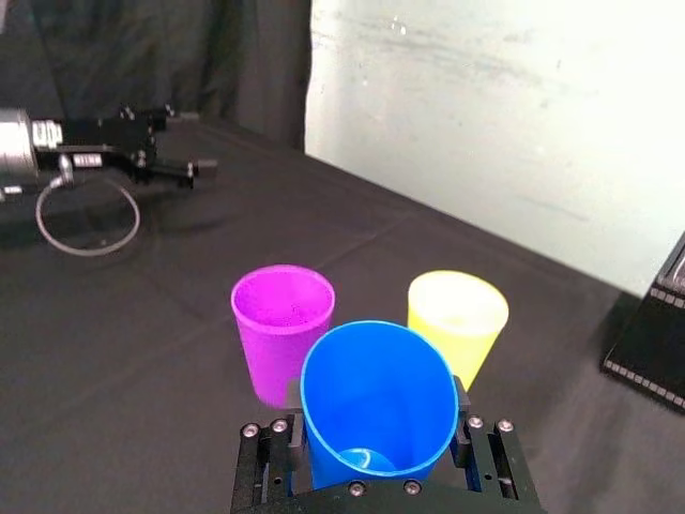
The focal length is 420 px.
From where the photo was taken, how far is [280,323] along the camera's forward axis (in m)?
0.301

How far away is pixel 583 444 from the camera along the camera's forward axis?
0.933 ft

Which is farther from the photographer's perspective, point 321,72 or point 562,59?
point 321,72

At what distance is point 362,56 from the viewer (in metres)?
0.881

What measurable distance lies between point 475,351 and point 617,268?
563mm

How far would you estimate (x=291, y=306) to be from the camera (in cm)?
29.6

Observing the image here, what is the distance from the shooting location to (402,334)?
0.565 feet

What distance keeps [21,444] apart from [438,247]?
1.316 ft

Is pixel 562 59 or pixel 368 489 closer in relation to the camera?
pixel 368 489

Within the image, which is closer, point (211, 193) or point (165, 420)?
point (165, 420)

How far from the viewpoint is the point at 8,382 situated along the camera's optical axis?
0.287 metres

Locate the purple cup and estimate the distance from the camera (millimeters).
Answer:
[282, 332], 236 millimeters

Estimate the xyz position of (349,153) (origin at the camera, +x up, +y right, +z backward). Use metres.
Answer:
(0.262, 0.006, -1.002)

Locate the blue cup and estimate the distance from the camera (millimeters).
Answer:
(375, 398), 186 millimeters

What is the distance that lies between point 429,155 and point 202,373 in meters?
0.679

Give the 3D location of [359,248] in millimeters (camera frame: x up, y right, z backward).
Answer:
(17, 14, -469)

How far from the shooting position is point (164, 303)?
1.208 feet

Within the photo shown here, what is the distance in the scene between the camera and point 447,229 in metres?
0.523

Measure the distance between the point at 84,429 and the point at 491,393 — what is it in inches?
10.98
